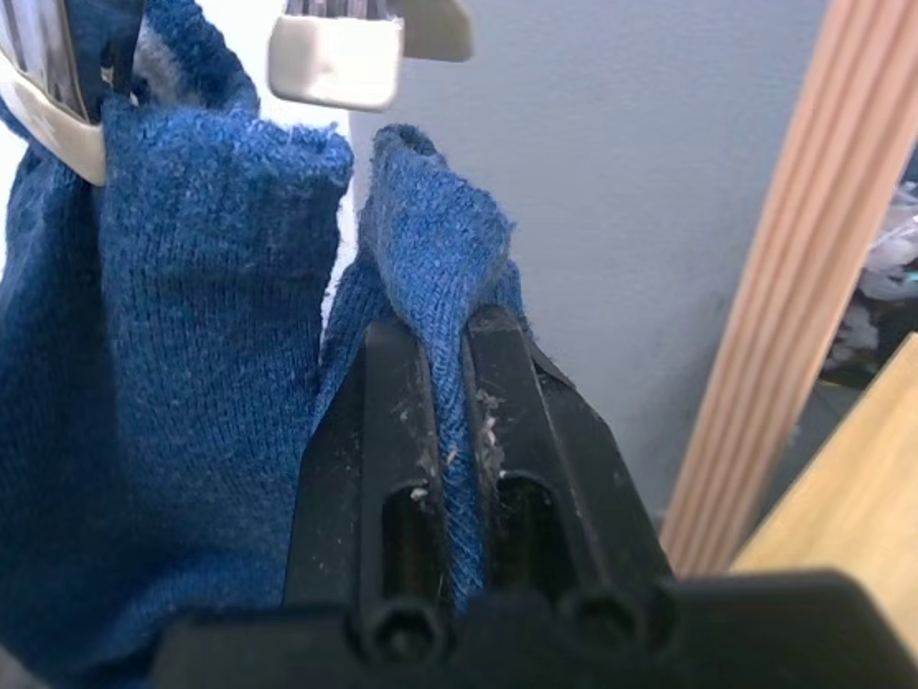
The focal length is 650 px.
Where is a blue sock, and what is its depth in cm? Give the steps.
Position in the image: (106, 490)
Opposite edges: (1, 285), (315, 390)
Apparent size = √((315 − 1)² + (390 − 285)²) = 331 px
Actual size ≈ 5.4 cm
Depth = focal length × actual size / apparent size = 650 × 5.4 / 331 = 10.6 cm
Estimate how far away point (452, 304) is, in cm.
8.4
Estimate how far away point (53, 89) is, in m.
0.09
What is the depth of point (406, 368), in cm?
7.8
